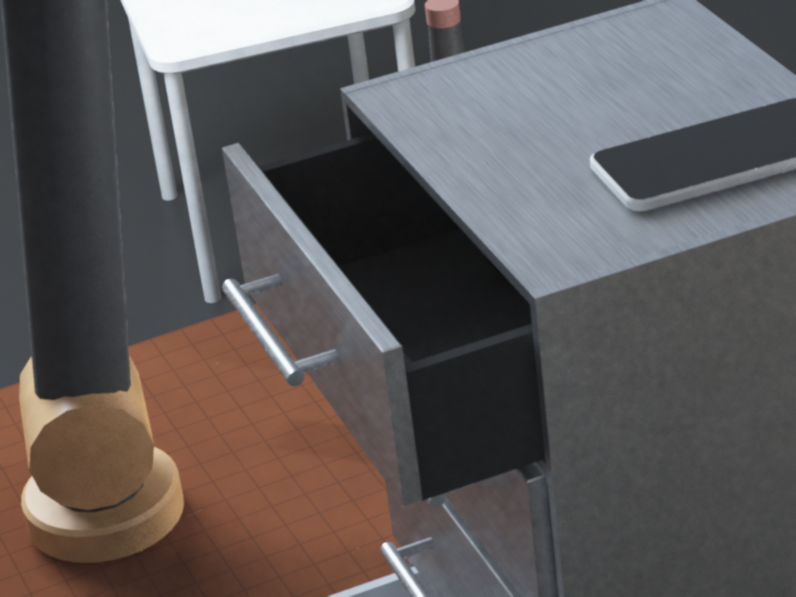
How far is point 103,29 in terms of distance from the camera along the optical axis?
72.02 inches

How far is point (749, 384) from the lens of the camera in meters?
1.46

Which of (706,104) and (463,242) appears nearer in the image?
(706,104)

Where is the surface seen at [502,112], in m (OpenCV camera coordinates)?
(0.067, -0.119, 1.564)

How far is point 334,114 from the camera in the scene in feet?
15.17

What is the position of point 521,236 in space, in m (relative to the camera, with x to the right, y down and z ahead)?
(0.072, -0.036, 1.431)

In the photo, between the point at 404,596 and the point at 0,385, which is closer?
the point at 404,596

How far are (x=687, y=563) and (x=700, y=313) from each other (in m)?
0.18

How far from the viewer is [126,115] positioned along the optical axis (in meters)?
4.71

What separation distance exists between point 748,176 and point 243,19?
2562mm

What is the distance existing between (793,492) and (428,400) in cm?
26.8

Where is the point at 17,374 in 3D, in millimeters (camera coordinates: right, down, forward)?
(-620, 124, 3976)

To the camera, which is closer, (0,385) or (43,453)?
(43,453)

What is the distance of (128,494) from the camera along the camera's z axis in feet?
6.57

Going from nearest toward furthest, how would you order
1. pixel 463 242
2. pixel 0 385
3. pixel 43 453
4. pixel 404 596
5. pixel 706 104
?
pixel 706 104 → pixel 463 242 → pixel 404 596 → pixel 43 453 → pixel 0 385

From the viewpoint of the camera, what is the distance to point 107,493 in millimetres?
1999

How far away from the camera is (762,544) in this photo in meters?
1.53

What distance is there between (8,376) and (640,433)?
8.668 feet

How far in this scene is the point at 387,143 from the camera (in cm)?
155.3

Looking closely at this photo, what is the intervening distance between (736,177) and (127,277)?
2830mm

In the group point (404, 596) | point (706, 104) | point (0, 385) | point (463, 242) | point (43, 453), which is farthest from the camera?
point (0, 385)

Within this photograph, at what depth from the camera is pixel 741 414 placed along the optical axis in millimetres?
1472

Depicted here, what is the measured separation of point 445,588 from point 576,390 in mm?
327
